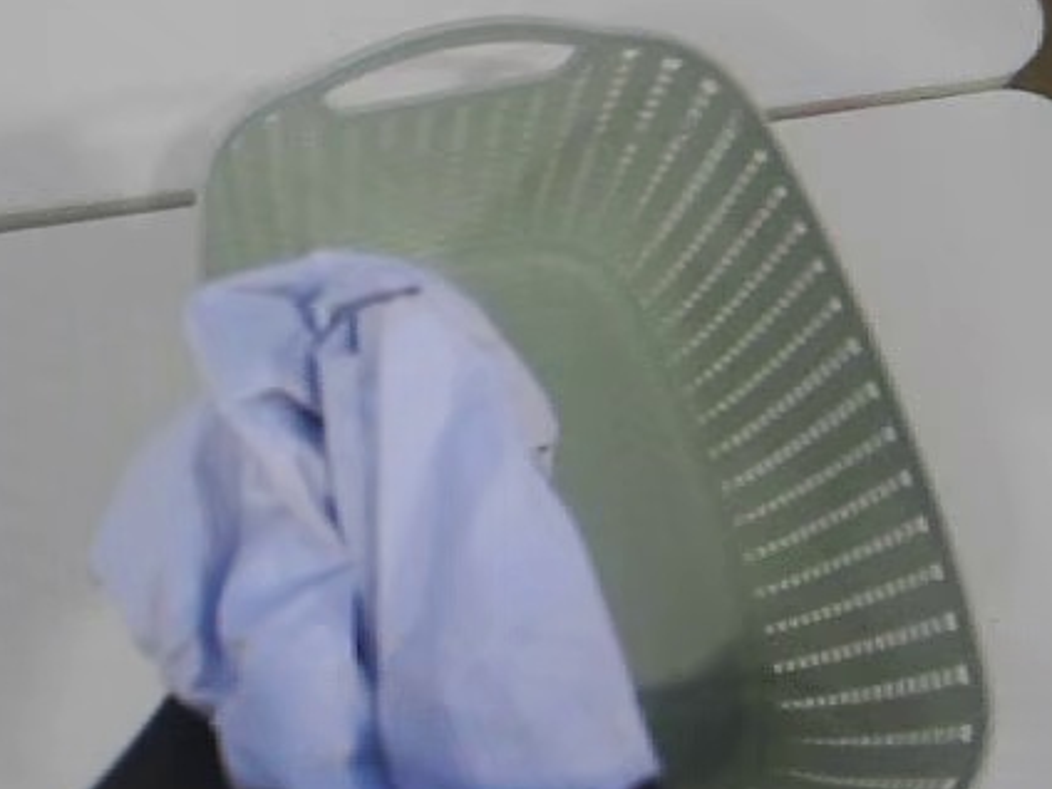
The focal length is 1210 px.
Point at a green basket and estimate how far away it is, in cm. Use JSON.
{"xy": [812, 477], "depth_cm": 31.8}
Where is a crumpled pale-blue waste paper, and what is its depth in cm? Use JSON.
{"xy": [365, 552], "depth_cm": 9.8}
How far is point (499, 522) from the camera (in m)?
0.097
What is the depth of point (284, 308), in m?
0.111
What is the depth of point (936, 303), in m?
0.398
